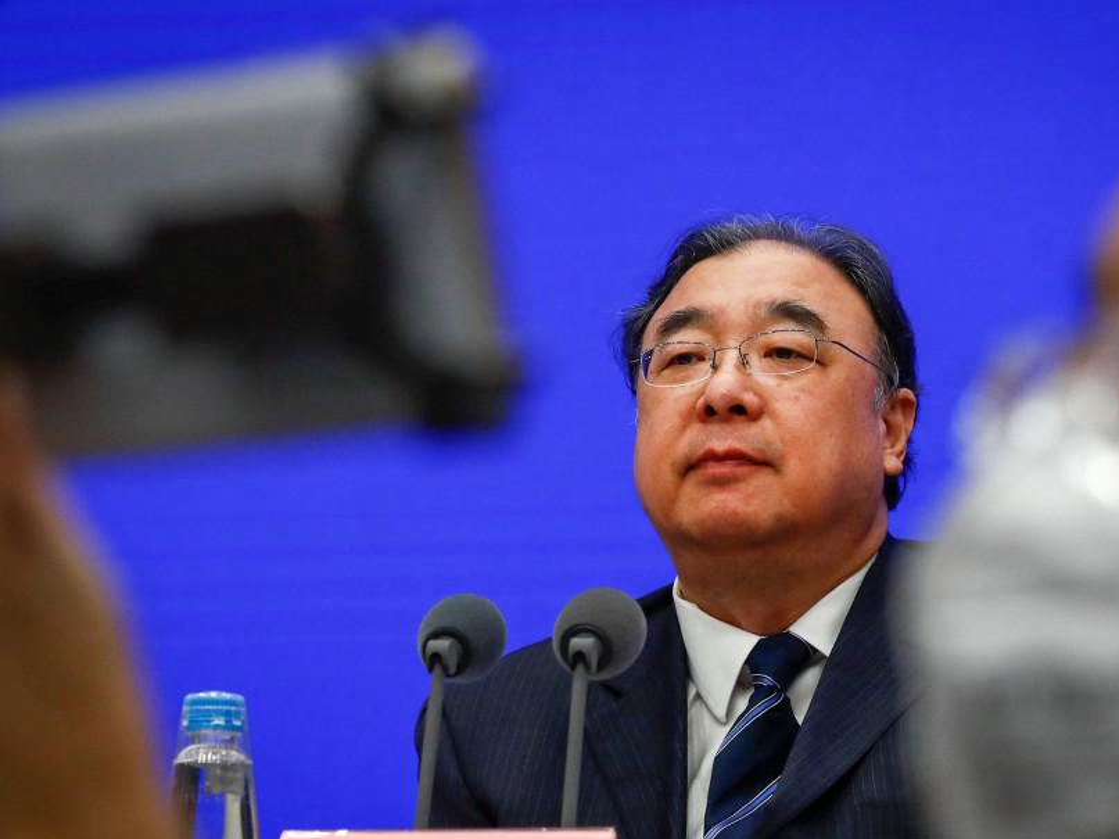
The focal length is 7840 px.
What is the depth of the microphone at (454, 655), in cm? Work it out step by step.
Edge pixels: (503, 618), (414, 826)
Real size across the view ~ 11.9 cm
Apparent size = sqrt((503 - 414)**2 + (826 - 618)**2) = 226 px
Depth = focal length * real size / apparent size = 7840 * 11.9 / 226 = 412.8 cm
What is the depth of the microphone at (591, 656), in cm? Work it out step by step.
Edge pixels: (641, 608), (561, 824)
Real size across the view ~ 12.1 cm
Apparent size = sqrt((641 - 561)**2 + (824 - 608)**2) = 230 px
Depth = focal length * real size / apparent size = 7840 * 12.1 / 230 = 412.5 cm
